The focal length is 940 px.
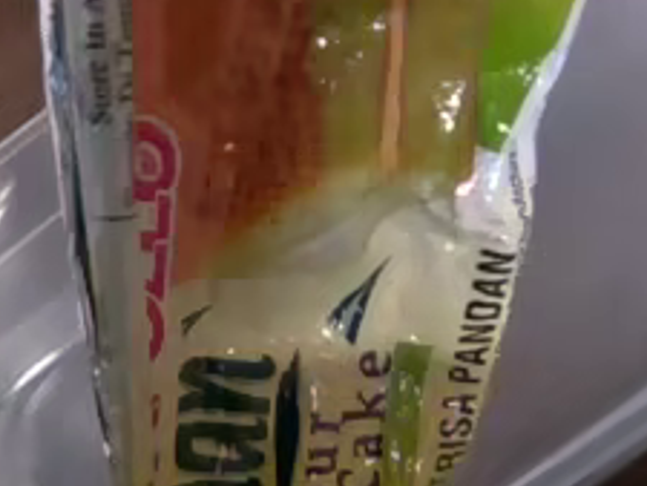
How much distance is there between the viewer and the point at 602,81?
0.315 metres

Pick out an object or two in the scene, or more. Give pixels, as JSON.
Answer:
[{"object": "yellow-green wrapper", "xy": [320, 251]}]

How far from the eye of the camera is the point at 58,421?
29.3cm

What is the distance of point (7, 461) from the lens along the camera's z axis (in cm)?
28.8

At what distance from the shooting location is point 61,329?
30.4 cm
